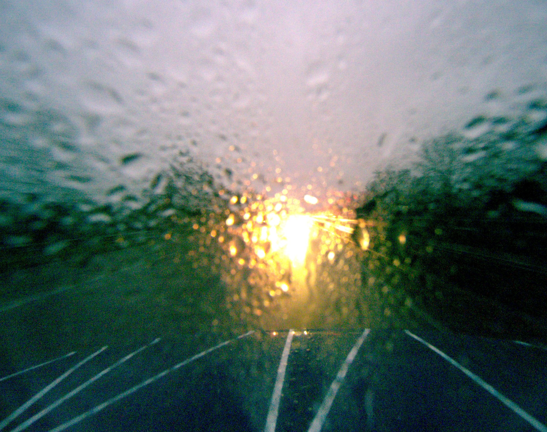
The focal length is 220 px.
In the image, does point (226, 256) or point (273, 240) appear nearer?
point (226, 256)

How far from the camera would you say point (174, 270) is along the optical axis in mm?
7493

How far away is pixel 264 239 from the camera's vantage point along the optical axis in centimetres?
1557

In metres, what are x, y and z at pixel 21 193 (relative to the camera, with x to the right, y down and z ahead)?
(-12.26, -1.10, 12.16)

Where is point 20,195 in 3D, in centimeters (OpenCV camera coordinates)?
(-1309, -105, 1290)

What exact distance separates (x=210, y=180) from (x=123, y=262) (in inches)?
1124

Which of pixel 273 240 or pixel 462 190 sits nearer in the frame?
pixel 273 240

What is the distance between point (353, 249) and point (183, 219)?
3096cm

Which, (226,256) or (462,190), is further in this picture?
(462,190)

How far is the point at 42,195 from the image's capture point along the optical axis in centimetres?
1353

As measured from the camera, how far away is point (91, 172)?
14462 millimetres

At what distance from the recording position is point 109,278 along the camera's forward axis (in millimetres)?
6916

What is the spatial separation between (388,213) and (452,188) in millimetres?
20471

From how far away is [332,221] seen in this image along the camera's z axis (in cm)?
2229

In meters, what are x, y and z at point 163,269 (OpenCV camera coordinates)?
(-3.57, 1.76, 7.76)

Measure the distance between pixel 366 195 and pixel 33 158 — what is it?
60.8 metres

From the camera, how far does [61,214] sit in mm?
37840

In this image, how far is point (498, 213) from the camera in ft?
63.7

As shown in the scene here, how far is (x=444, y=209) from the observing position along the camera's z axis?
2744cm

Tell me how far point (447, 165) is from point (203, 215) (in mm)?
34132

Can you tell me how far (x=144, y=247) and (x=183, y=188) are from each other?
63.0 feet

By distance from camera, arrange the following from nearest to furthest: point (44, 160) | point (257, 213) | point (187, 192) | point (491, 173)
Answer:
1. point (44, 160)
2. point (491, 173)
3. point (187, 192)
4. point (257, 213)

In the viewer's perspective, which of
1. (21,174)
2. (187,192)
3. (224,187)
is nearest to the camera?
(21,174)
